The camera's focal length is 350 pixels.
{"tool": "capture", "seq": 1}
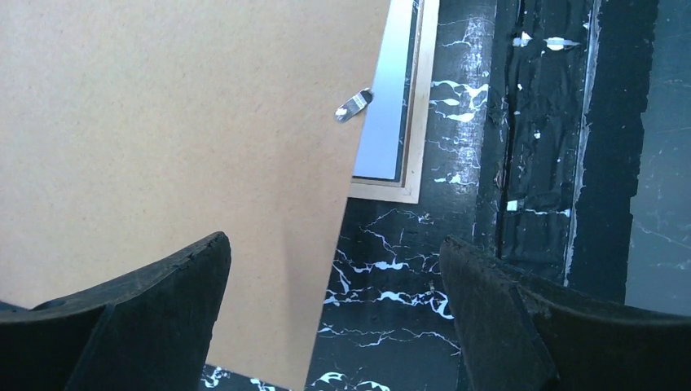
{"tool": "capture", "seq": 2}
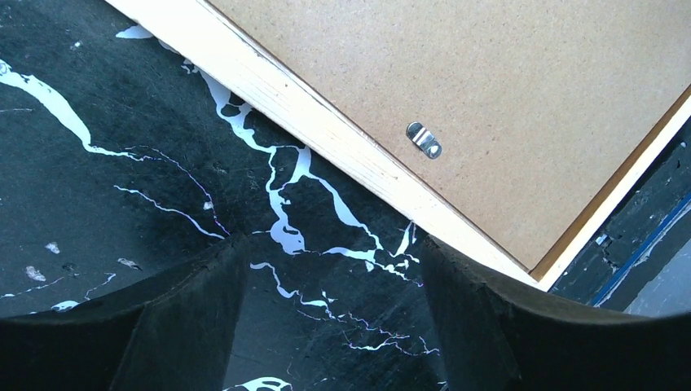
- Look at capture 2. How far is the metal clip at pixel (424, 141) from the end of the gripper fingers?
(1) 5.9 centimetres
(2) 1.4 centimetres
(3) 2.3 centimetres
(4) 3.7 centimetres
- 1
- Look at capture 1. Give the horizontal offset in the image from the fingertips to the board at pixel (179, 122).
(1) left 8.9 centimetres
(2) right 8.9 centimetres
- 1
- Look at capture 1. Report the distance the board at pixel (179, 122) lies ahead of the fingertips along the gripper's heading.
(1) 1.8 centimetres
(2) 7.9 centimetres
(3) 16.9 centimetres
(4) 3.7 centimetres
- 2
